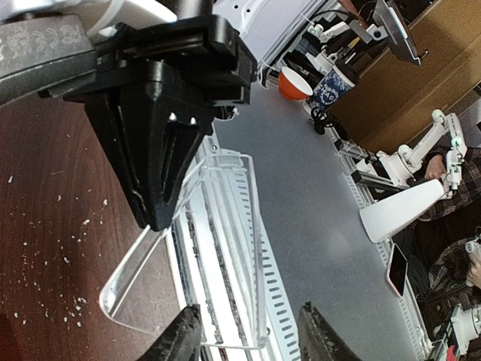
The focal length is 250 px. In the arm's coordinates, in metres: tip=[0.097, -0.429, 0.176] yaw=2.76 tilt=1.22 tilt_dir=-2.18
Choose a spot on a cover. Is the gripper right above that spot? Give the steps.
Cover: at (225, 248)
Going straight down, the gripper lands at: (158, 340)
Gap right in the image: about 0.065 m
Gap up in the image: about 0.124 m
Image right, in the arm's axes = (cos(yaw), sin(yaw)) = (cos(2.76), sin(2.76)) = (-0.928, 0.372)
Image up, in the arm's axes = (-sin(yaw), cos(yaw)) = (-0.372, -0.928)
Move = gap right * image right + gap up * image up = 0.065 * (-0.928, 0.372) + 0.124 * (-0.372, -0.928) = (-0.106, -0.091) m
Goal = tip + move = (0.097, -0.429) + (-0.106, -0.091) = (-0.009, -0.520) m
Distance to move = sqrt((-0.106)^2 + (-0.091)^2) = 0.140 m
Lined up (within 0.02 m)? 0.140 >= 0.02, so no
